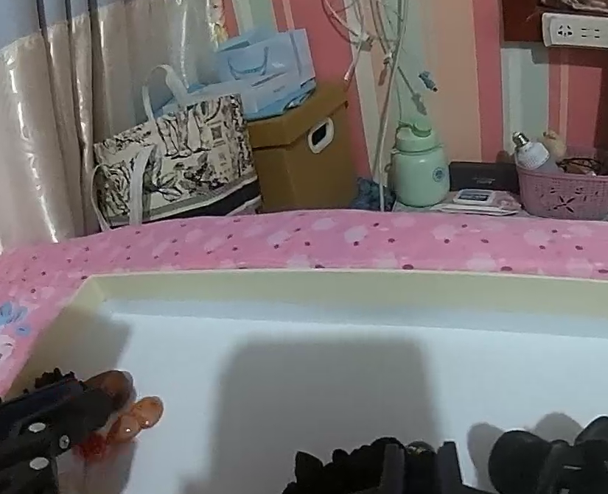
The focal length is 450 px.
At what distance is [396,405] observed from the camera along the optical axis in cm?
17.5

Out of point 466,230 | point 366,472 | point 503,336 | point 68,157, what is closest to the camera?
point 366,472

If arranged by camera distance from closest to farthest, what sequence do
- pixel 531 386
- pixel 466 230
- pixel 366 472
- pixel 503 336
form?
pixel 366 472 → pixel 531 386 → pixel 503 336 → pixel 466 230

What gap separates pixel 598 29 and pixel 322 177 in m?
0.57

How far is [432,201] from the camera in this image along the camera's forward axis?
87.5 cm

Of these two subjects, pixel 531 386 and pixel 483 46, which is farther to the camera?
pixel 483 46

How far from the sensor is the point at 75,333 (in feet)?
0.86

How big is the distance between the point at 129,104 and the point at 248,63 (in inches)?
9.89

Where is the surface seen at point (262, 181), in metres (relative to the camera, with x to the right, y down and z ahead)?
(-0.072, -0.111, 0.766)

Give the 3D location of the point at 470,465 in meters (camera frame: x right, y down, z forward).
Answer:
(0.059, 0.079, 0.143)

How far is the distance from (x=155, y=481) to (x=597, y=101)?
0.90 meters

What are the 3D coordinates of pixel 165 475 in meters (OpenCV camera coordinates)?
(-0.067, 0.096, 0.178)

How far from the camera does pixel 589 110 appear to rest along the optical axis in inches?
28.56

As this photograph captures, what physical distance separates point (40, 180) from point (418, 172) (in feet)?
2.16

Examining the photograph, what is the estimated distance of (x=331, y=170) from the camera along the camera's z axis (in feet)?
2.90

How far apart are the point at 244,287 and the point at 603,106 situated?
0.81 meters

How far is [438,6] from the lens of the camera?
0.74 metres

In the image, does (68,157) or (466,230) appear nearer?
(466,230)

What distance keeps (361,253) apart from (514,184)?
0.70 metres

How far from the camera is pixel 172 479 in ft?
0.57

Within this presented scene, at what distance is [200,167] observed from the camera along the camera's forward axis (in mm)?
623

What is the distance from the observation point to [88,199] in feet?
2.08
